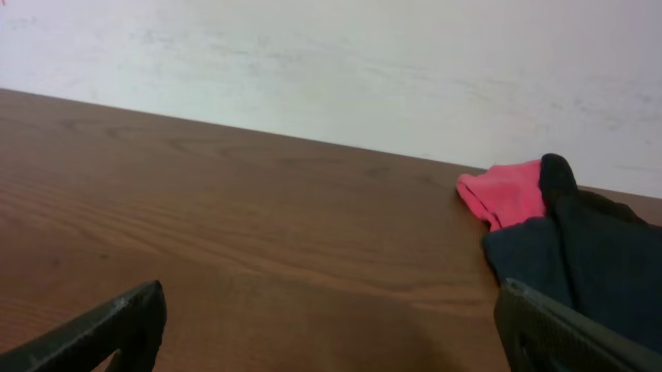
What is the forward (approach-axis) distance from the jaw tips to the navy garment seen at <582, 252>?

Still 20.0 centimeters.

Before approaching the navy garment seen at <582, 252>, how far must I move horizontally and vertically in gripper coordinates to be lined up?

The gripper should go 24.9 centimeters right and 12.6 centimeters down.

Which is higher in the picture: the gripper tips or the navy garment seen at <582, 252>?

In the picture, the navy garment seen at <582, 252> appears higher than the gripper tips.

